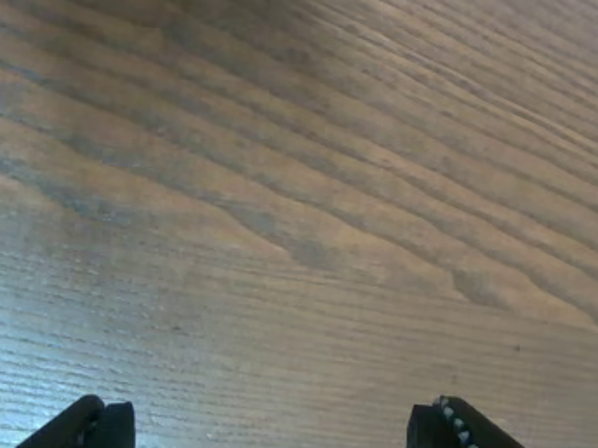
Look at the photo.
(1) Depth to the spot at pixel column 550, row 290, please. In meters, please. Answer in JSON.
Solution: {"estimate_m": 0.281}
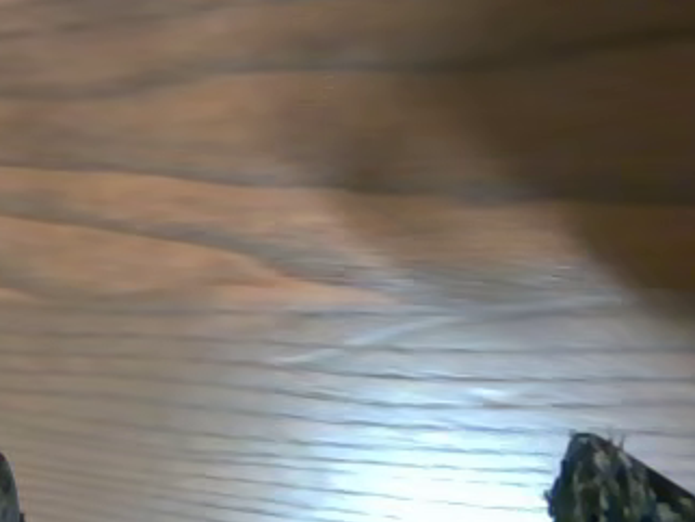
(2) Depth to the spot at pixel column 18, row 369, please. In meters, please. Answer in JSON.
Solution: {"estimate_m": 0.187}
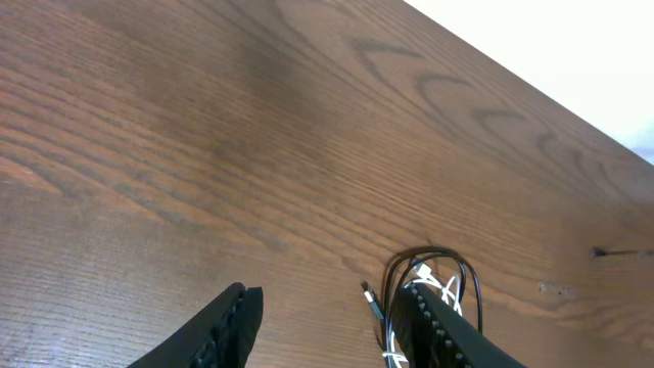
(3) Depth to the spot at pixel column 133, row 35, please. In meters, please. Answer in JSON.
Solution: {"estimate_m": 0.282}
